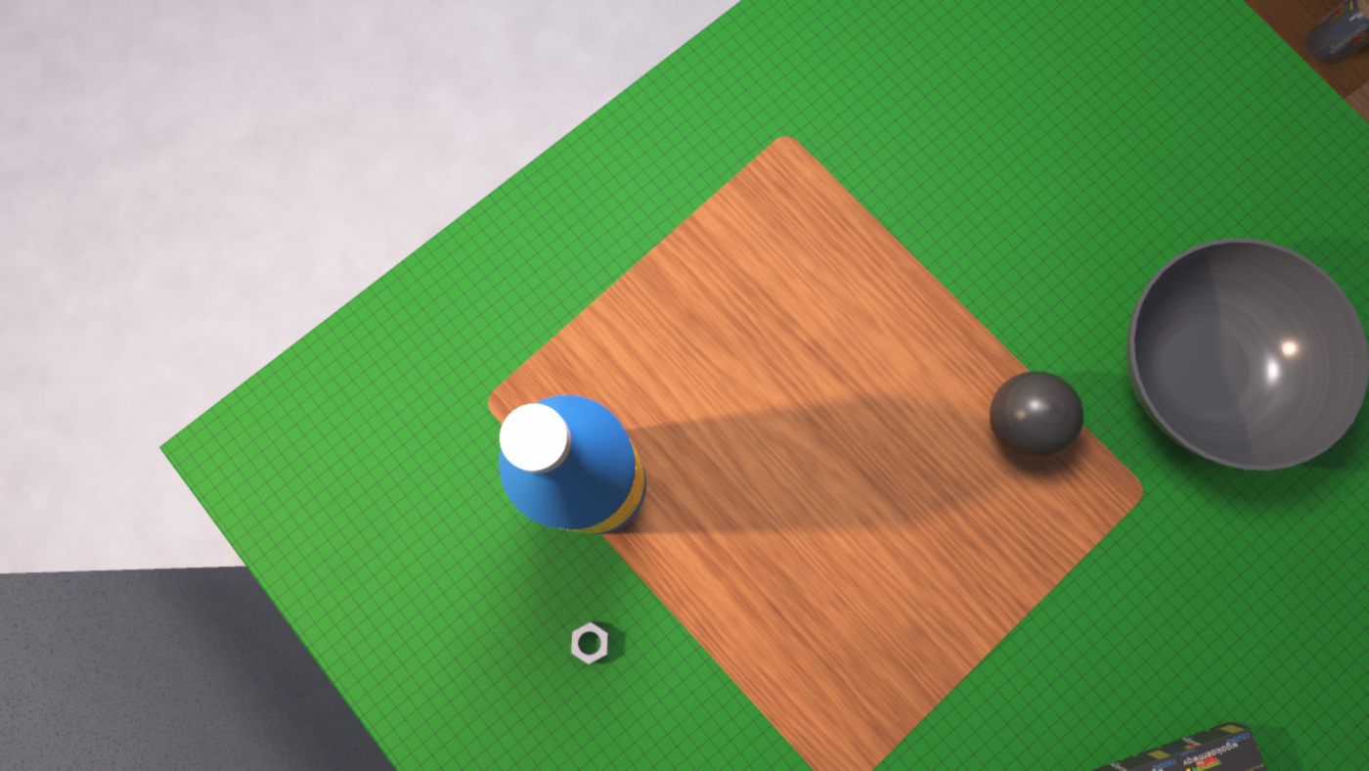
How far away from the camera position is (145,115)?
152.9cm

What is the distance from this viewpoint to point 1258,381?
73.7 cm

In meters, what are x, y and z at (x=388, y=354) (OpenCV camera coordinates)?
(-0.231, -0.024, 0.750)

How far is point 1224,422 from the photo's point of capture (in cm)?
73.1

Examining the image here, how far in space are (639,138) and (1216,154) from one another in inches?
18.36

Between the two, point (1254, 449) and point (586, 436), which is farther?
point (1254, 449)

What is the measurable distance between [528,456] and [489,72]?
1251mm

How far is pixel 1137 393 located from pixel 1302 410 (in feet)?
0.440

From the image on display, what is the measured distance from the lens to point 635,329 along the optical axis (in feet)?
2.463

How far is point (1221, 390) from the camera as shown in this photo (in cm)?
73.7

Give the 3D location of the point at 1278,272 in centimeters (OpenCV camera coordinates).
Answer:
(44.0, -8.4, 71.2)

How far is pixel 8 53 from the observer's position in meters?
1.548

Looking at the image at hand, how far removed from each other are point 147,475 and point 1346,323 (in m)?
1.486

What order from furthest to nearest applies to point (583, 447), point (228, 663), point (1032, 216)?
1. point (228, 663)
2. point (1032, 216)
3. point (583, 447)

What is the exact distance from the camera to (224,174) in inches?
59.49

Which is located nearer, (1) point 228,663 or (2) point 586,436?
(2) point 586,436

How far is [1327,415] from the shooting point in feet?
2.270
